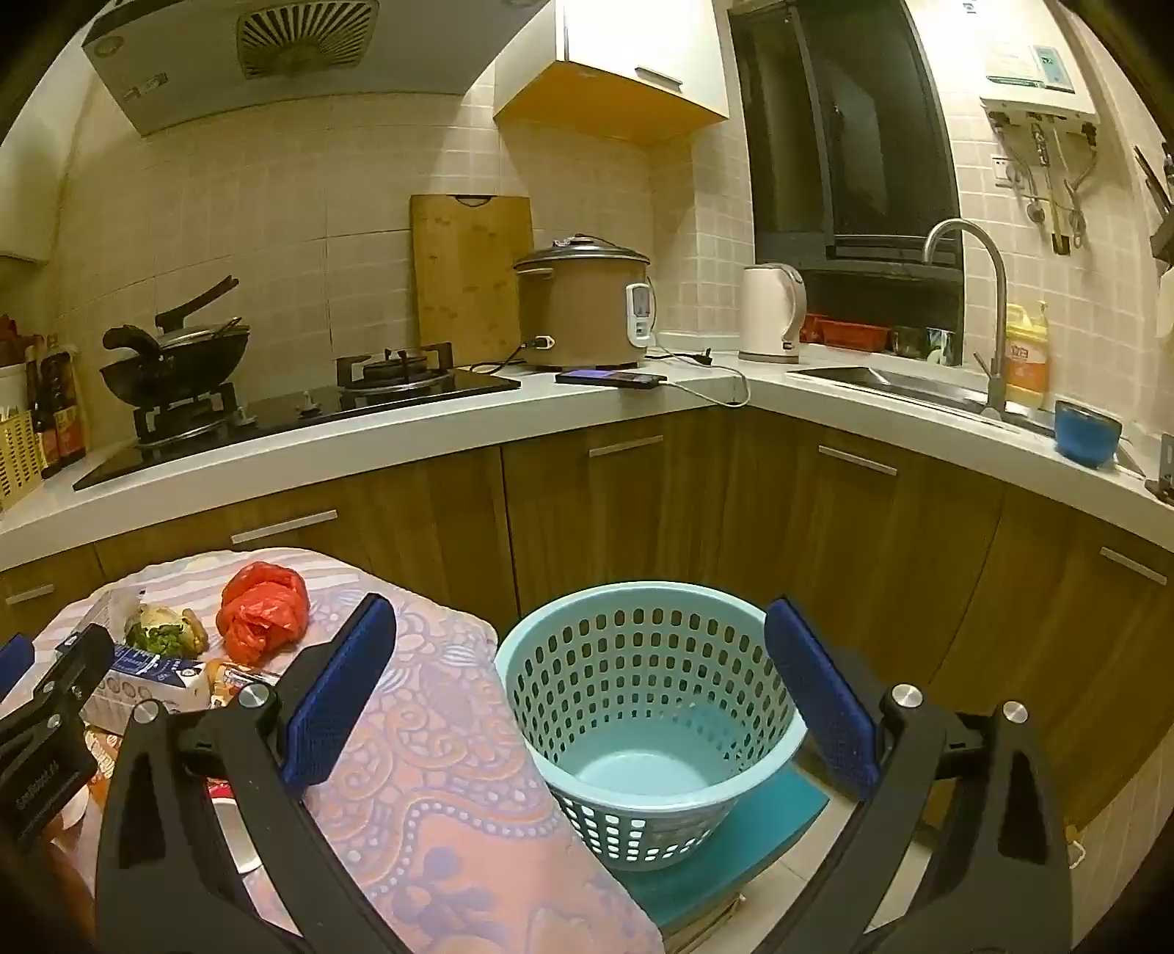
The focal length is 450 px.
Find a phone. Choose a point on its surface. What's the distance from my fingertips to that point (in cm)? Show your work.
Where the fingertips would meet: pixel (589, 603), depth ≈ 12.9 cm
Phone: pixel (610, 379), depth ≈ 64.4 cm
Forward = object depth - fingertip depth = 64.4 - 12.9 = 51.5 cm
Right of the fingertips ≈ 3.5 cm
Down from the fingertips ≈ -18.0 cm
Straight-line distance = √(forward² + right² + down²) = √(51.5² + 3.5² + (-18.0)²) = 54.7 cm
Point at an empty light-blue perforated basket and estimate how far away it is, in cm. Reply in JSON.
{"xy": [646, 705], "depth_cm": 49.8}
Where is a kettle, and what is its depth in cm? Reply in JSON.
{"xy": [771, 312], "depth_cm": 94.6}
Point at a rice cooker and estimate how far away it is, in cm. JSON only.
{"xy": [584, 301], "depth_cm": 76.4}
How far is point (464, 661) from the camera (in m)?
0.295
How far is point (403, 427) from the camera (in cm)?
49.5
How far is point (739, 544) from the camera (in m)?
0.865
